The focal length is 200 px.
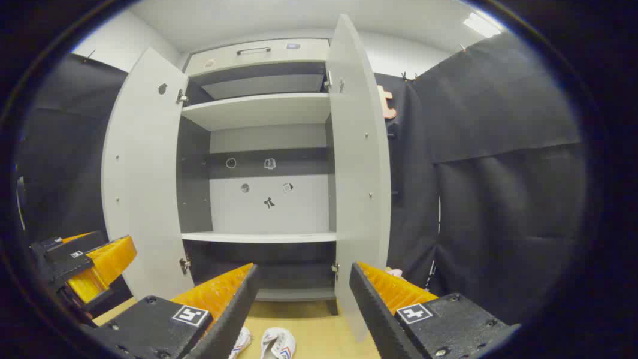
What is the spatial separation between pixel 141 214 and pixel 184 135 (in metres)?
0.351

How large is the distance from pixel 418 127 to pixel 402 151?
0.828ft

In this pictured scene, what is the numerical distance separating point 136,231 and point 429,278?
1.598 m

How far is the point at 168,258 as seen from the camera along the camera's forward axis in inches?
13.61

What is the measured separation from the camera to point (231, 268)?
60.3cm

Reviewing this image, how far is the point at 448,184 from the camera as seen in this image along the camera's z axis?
0.971 metres

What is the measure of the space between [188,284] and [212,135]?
0.679 m

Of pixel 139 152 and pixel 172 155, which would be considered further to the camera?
pixel 172 155

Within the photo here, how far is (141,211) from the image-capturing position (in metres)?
0.284

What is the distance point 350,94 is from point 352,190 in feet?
0.699

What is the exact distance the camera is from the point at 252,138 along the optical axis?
75.2 cm

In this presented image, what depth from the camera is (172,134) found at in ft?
1.414

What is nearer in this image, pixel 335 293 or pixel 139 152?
pixel 139 152

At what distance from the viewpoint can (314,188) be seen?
0.761 m

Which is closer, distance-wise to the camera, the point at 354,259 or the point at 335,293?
the point at 354,259

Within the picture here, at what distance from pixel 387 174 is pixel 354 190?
111 millimetres

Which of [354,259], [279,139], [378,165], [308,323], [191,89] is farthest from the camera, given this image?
[279,139]

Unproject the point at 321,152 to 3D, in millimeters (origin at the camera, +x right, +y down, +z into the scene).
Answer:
(11, -124, 773)

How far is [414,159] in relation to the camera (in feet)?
3.548

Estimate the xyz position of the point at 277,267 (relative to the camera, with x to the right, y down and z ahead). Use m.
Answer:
(-0.154, 0.383, 0.658)

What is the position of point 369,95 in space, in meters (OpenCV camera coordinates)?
(0.079, -0.143, 0.256)

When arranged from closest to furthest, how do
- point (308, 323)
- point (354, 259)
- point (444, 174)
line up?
point (354, 259), point (308, 323), point (444, 174)

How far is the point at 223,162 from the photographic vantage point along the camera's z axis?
728 mm
